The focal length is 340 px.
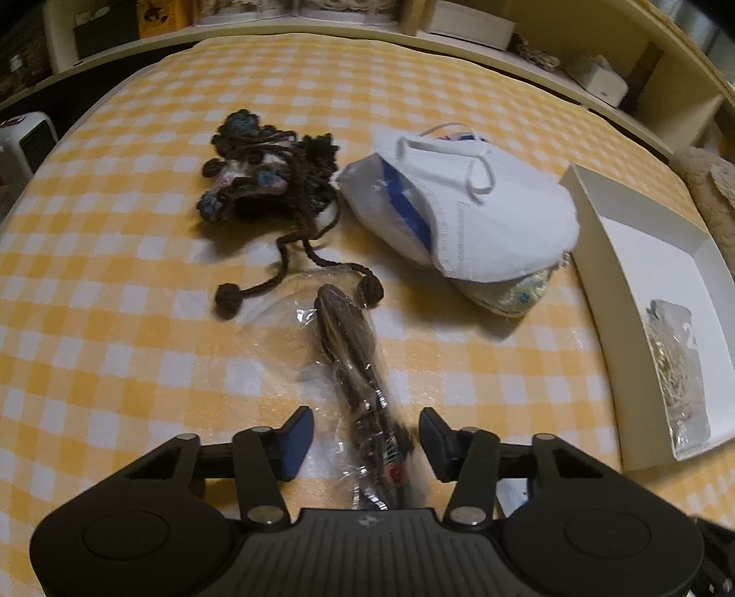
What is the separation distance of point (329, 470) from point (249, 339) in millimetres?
79

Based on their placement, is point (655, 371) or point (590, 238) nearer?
point (655, 371)

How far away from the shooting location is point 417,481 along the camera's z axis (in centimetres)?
15.8

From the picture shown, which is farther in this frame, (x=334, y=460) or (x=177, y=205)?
(x=177, y=205)

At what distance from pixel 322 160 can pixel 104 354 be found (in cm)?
17.6

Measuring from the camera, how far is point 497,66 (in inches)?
16.37

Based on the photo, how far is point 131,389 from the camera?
0.149m

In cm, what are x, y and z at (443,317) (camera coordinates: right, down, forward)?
(4.7, -1.1, 20.8)

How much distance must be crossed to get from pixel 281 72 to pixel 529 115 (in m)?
0.325

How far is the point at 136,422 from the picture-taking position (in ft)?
0.466

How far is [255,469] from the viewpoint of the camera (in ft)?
0.261

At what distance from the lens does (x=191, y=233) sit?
19.5 cm

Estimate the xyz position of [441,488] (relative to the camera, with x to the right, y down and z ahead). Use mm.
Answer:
(38, 78, 159)

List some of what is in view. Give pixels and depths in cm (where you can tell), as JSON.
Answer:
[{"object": "white appliance", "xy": [27, 142]}, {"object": "white face mask", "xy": [477, 206], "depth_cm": 17.9}]

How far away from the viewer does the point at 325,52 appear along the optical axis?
0.340m

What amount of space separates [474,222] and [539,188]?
2.89 inches

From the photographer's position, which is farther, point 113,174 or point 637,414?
point 113,174

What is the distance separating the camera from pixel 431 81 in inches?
13.55
